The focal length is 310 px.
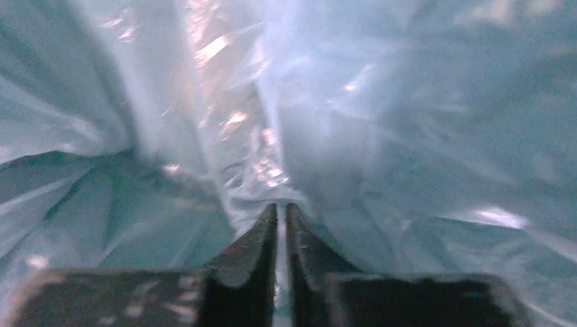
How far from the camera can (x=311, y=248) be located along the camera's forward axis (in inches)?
3.54

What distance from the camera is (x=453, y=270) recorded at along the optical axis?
5.75 inches

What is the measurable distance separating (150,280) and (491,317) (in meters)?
0.035

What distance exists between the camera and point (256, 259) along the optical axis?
0.081 metres

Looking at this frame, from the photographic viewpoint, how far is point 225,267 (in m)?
0.075

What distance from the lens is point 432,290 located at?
3.2 centimetres

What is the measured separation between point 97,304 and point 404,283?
31 millimetres

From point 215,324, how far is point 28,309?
0.018 meters

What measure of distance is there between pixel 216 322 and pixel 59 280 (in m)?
0.017

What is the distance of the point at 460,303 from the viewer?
3.1 cm

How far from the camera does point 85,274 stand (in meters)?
0.033

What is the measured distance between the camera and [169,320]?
0.030m

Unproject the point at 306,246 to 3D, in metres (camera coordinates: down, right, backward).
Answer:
(0.024, 0.005, -0.092)

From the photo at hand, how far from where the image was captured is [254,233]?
0.103 meters

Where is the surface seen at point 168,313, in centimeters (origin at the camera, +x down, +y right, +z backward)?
(1.5, -1.2, -3.0)

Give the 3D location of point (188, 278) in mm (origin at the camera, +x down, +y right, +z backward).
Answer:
(12, -11, -33)
